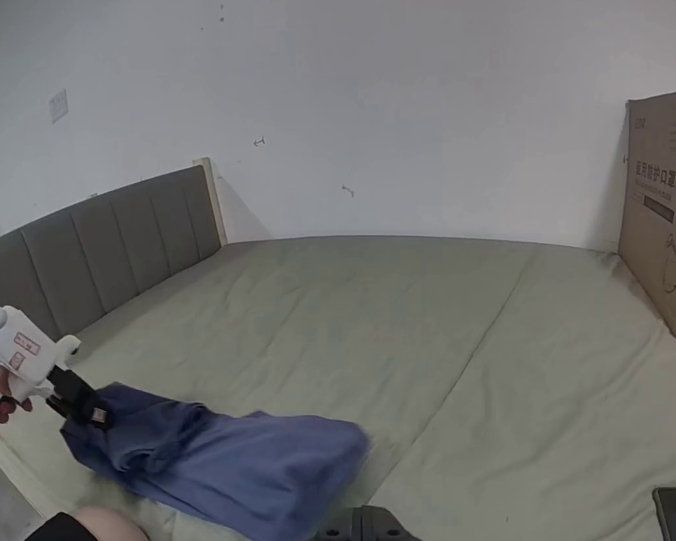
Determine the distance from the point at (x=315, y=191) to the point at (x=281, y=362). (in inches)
34.7 in
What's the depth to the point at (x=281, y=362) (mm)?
605 mm
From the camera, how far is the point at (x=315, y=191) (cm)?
136.6 cm
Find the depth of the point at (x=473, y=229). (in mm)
1180 mm
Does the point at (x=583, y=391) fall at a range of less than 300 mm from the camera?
No
